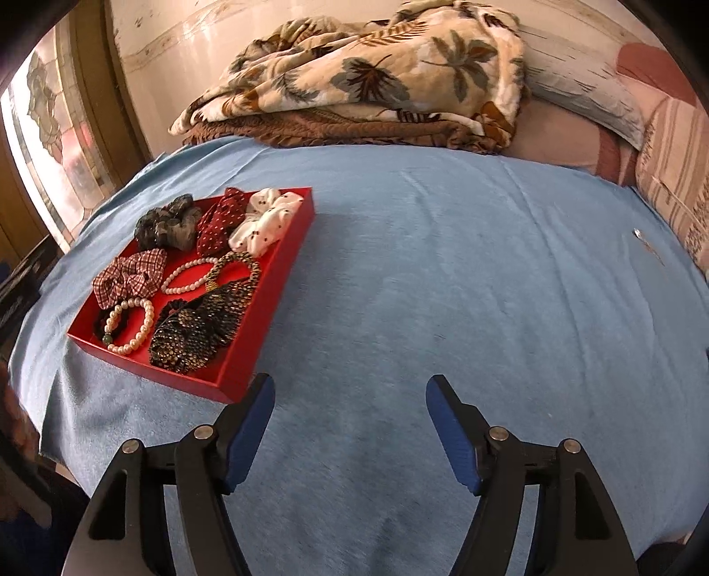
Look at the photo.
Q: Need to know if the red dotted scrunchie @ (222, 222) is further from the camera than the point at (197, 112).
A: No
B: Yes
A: A
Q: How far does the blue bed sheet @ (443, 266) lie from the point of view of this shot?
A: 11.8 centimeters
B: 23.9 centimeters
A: B
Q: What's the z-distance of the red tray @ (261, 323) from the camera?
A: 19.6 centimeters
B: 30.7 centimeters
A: A
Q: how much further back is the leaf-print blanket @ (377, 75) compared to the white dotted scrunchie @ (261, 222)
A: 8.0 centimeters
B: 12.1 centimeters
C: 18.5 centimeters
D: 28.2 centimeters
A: B
